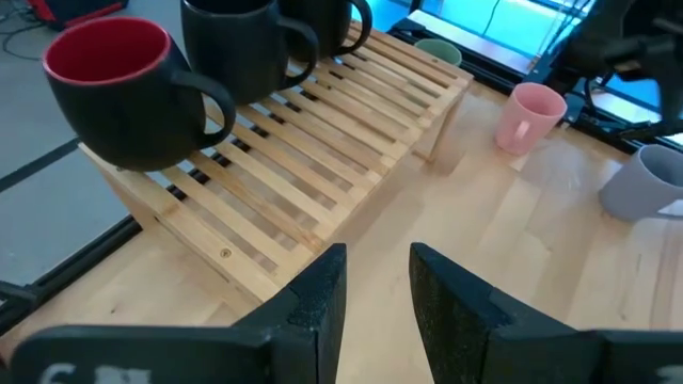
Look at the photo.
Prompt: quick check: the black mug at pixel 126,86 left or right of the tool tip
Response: left

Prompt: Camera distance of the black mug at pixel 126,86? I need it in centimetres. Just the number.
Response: 23.8

